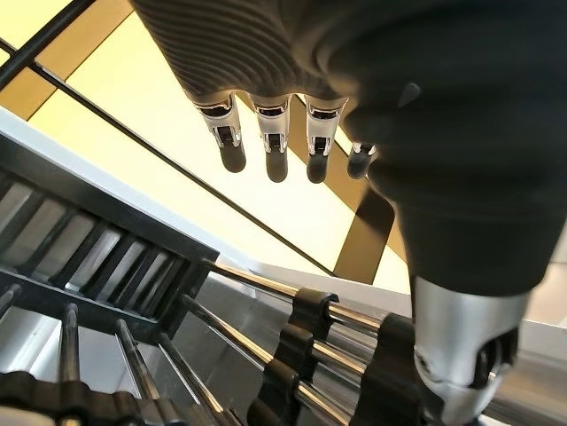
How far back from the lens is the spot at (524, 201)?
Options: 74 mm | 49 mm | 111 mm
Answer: 49 mm
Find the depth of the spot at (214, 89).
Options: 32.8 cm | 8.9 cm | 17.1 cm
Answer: 8.9 cm
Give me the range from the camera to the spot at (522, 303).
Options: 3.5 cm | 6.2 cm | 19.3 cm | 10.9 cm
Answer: 6.2 cm
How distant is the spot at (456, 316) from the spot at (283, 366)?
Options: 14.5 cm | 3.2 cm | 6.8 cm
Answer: 14.5 cm
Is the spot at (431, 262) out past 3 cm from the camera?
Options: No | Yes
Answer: Yes
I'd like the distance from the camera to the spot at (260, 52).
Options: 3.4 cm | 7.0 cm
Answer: 7.0 cm
